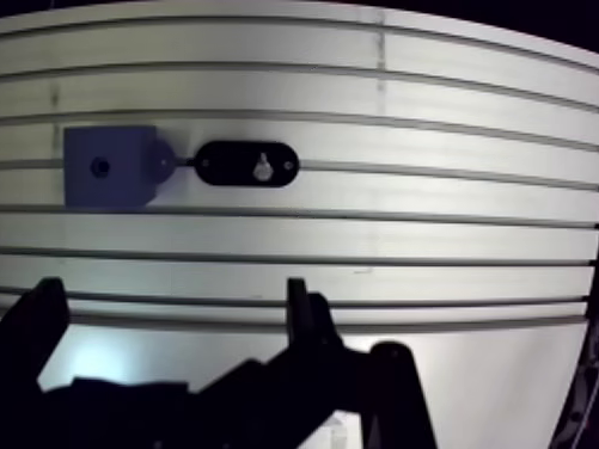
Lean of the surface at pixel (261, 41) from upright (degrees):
90
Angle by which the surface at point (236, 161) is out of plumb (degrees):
84
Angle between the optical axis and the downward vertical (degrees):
12
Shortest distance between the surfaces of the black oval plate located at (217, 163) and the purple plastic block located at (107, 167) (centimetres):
2.1
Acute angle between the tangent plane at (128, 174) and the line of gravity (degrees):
89
